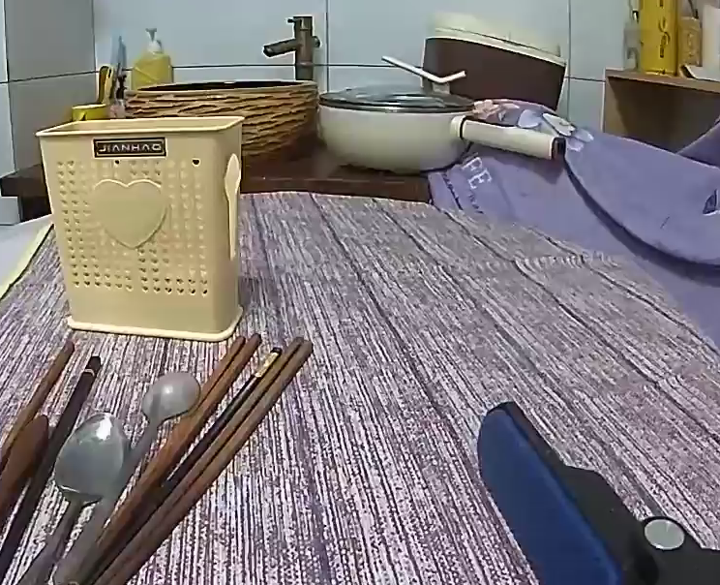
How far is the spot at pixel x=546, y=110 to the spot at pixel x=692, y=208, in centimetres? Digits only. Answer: 33.4
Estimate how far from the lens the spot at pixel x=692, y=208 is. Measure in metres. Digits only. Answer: 0.772
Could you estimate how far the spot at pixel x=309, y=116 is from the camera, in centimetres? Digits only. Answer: 109.5
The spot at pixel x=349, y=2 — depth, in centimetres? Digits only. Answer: 127.9
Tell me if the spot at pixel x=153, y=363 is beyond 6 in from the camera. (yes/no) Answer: yes
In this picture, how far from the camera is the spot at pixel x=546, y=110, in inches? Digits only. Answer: 38.9
